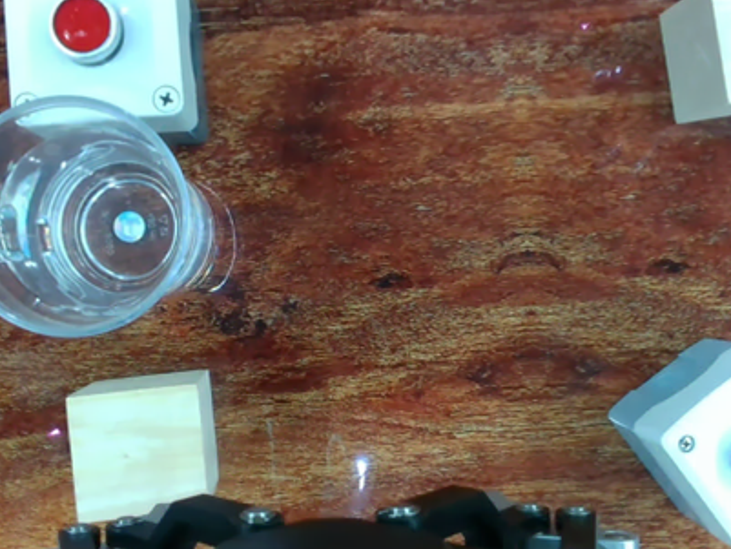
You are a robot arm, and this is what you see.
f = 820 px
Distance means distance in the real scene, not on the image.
<question>What's the as-the-crow-flies distance from the spot at pixel x=327, y=294 to the spot at pixel x=208, y=391?</question>
<answer>~0.081 m</answer>
<question>Find the depth of the spot at pixel x=50, y=203.</question>
<answer>~0.372 m</answer>
<question>What's the depth to the spot at pixel x=403, y=157?</question>
<answer>~0.448 m</answer>
<question>Let me know the depth of the spot at pixel x=208, y=391.</question>
<answer>~0.428 m</answer>
